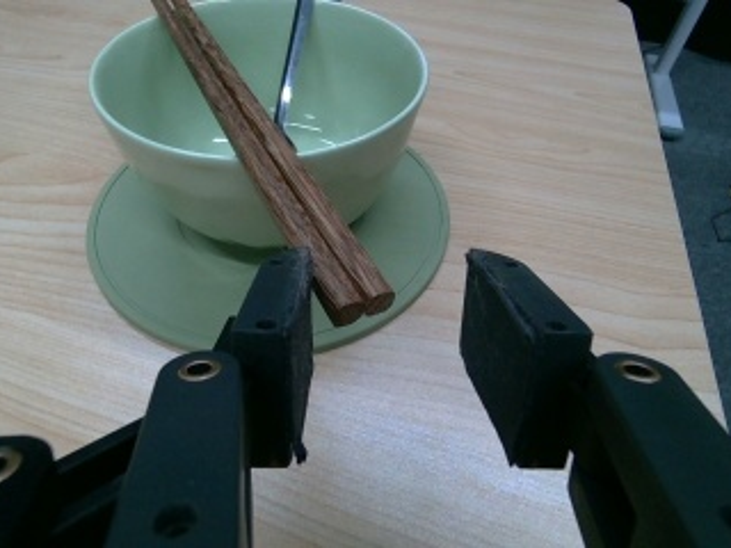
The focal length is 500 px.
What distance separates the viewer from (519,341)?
7.8 centimetres

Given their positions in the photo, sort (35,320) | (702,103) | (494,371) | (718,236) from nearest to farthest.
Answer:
(494,371) → (35,320) → (718,236) → (702,103)

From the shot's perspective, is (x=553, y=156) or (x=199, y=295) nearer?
(x=199, y=295)

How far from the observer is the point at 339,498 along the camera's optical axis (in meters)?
0.148

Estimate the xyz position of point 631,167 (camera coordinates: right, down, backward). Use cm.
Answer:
(14.0, -5.6, -26.5)

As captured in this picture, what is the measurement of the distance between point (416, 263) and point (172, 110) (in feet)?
0.407

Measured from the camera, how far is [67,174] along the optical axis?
0.240 meters

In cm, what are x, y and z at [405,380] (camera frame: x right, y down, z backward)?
(1.4, 3.7, -17.5)

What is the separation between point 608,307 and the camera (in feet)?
0.662

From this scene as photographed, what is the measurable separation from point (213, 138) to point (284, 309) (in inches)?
7.00

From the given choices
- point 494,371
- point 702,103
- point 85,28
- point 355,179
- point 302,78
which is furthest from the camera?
point 702,103

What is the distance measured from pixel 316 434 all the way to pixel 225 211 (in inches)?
3.10

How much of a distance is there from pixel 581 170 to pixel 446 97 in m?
0.092

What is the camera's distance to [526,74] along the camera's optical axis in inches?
12.83

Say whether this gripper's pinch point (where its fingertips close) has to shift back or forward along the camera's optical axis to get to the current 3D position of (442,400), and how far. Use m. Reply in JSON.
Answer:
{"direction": "forward", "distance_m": 0.058}

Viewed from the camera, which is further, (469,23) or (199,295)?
(469,23)

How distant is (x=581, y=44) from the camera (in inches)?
14.06

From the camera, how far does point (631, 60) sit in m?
0.345

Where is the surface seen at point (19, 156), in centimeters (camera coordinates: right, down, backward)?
(-17.8, -6.1, -24.8)

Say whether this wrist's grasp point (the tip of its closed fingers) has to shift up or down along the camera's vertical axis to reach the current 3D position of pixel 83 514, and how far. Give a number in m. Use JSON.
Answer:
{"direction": "down", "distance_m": 0.022}

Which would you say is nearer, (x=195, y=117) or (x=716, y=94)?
(x=195, y=117)

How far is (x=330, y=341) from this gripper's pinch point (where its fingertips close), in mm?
71

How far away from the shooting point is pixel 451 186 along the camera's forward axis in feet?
0.810

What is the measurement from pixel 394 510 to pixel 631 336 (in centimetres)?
11.4

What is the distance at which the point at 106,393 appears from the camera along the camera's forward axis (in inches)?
6.52

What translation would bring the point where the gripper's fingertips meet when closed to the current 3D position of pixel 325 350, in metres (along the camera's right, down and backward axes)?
(-0.020, 0.021, -0.068)

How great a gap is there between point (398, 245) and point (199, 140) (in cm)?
10.4
